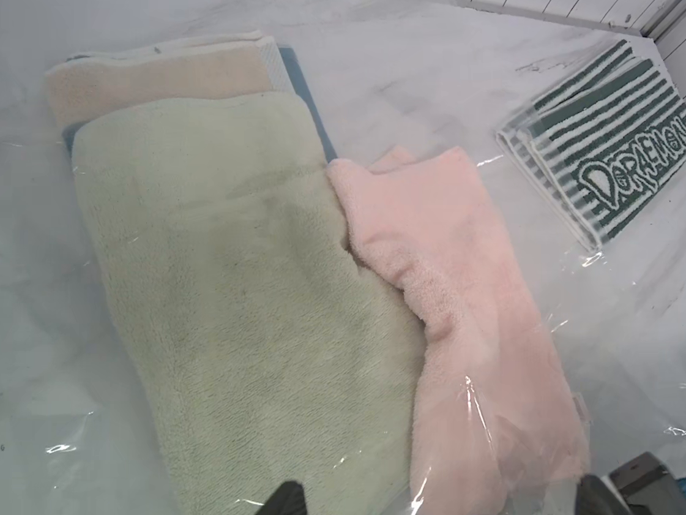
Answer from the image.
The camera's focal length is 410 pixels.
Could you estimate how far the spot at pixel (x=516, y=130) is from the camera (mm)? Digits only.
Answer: 468
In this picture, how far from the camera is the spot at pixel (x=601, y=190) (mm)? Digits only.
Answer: 463
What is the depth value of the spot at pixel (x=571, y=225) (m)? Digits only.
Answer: 0.440
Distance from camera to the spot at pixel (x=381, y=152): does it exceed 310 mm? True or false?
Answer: True
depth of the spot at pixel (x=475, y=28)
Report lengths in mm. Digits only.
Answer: 524
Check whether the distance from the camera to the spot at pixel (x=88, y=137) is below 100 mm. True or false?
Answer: False
